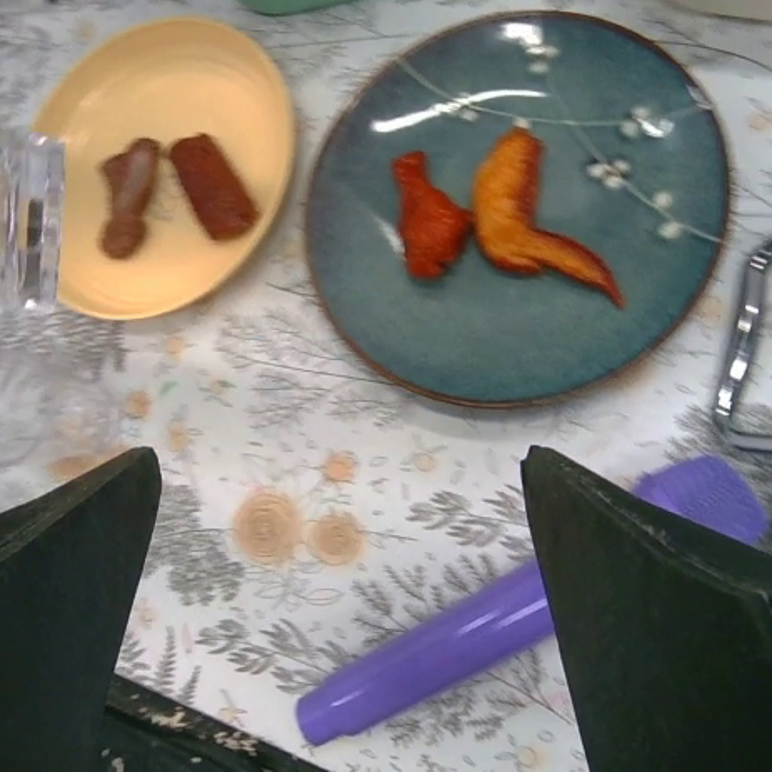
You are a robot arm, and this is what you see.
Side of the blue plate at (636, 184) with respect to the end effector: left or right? Right
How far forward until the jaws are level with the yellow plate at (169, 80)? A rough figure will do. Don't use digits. Thirty-five centimetres
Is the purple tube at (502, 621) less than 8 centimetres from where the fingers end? No
